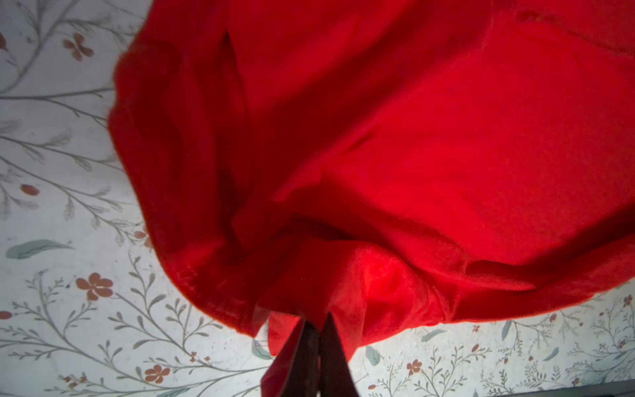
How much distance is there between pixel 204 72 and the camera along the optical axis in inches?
4.70

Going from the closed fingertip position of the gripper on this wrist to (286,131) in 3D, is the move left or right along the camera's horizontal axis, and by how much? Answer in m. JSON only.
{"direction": "left", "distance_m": 0.018}

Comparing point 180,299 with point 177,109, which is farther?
point 180,299

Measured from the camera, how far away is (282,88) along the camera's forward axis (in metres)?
0.13

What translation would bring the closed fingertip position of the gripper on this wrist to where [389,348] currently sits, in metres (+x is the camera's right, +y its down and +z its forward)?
(0.072, 0.088, 0.126)

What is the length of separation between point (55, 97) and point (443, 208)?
26.8cm

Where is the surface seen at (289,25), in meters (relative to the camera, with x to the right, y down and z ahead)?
(-0.016, -0.092, 0.126)

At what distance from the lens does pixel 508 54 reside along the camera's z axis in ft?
0.57

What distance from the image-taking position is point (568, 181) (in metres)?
0.22

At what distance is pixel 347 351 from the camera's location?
0.11 meters

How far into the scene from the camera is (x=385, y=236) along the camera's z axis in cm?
17.9

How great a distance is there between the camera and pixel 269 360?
190mm

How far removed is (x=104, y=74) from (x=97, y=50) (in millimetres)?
11

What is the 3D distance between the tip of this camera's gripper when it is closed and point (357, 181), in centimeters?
10.0

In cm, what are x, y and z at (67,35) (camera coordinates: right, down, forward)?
(-13.1, -8.0, 11.6)

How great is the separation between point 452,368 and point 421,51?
0.30 meters

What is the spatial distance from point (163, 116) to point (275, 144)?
0.189 ft

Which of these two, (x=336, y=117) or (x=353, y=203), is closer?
(x=336, y=117)

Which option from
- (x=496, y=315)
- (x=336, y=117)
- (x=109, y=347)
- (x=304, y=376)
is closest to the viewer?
(x=304, y=376)

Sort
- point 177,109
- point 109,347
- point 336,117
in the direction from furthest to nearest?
point 109,347
point 336,117
point 177,109

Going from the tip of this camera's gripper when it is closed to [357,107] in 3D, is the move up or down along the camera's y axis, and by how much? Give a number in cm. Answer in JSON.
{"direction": "up", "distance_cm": 10.1}

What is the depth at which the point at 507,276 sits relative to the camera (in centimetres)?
22.3

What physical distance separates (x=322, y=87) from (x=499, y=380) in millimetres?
385

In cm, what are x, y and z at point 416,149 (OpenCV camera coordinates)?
(7.6, -3.5, 17.3)

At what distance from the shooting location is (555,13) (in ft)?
0.55

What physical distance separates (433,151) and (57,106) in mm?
241
